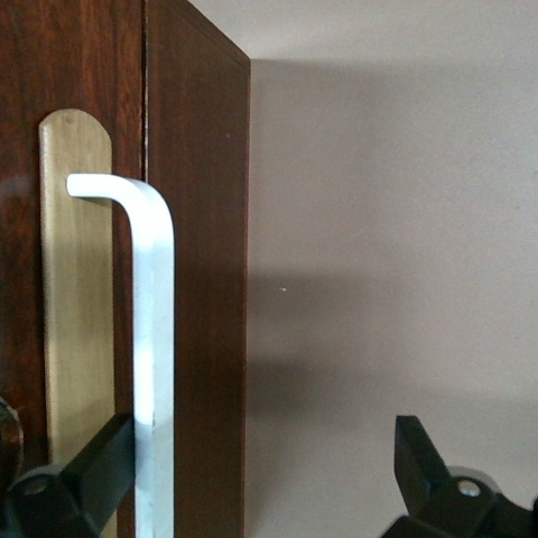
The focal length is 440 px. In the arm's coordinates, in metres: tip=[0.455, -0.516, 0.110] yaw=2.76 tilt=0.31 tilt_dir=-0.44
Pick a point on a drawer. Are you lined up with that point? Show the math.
Drawer: pixel (80, 314)
Spot straight below the gripper: (338, 356)
Offset right in the picture ≈ -0.057 m
Offset up in the picture ≈ 0.050 m
Picture right, in the arm's axes = (cos(yaw), sin(yaw)) = (cos(2.76), sin(2.76)) = (-0.928, 0.372)
Picture up, in the arm's axes = (-sin(yaw), cos(yaw)) = (-0.372, -0.928)
Move = offset right × picture right + offset up × picture up = -0.057 × (-0.928, 0.372) + 0.050 × (-0.372, -0.928) = (0.034, -0.068) m
Target = tip + move = (0.455, -0.516) + (0.034, -0.068) = (0.489, -0.584) m
Distance to move = √(0.034² + (-0.068)²) = 0.076 m
Lined up (within 0.02 m)? 0.076 ≥ 0.02, so no
